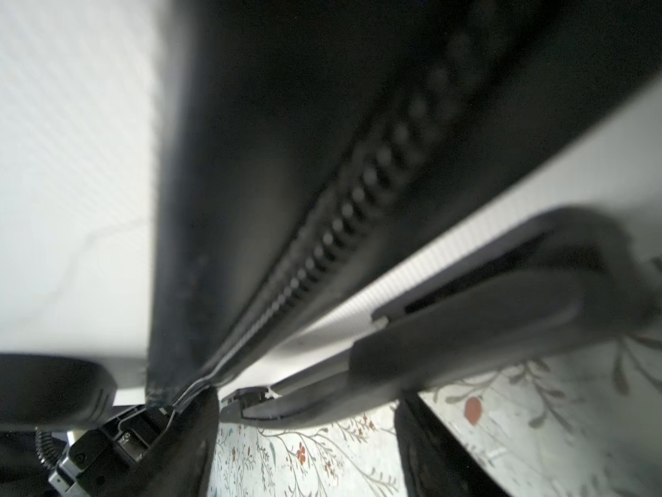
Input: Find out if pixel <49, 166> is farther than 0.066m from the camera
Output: No.
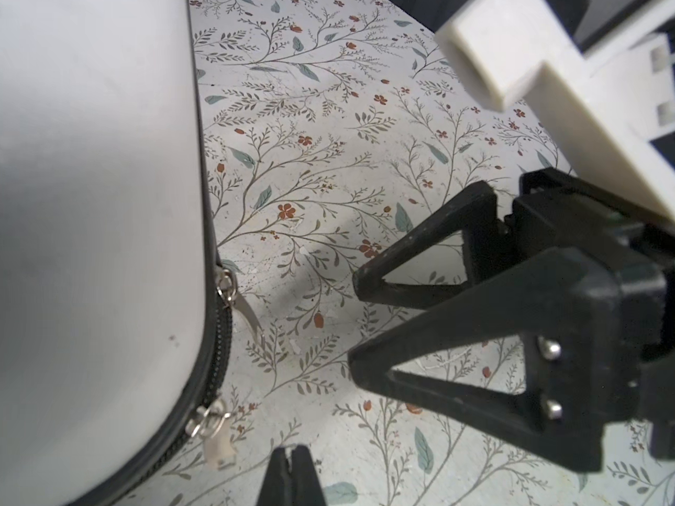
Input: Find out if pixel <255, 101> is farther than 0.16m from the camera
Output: Yes.
